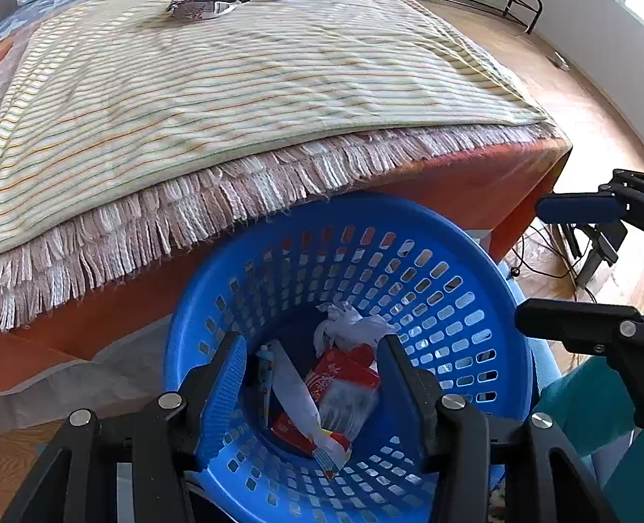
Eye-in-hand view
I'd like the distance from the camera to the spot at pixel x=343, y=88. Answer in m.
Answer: 0.20 m
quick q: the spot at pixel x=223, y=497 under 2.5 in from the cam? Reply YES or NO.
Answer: NO
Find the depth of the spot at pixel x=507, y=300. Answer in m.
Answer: 0.21 m
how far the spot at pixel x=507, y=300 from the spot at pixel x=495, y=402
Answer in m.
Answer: 0.08 m
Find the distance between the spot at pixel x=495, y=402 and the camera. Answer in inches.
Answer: 8 in
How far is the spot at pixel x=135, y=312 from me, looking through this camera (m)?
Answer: 0.19 m
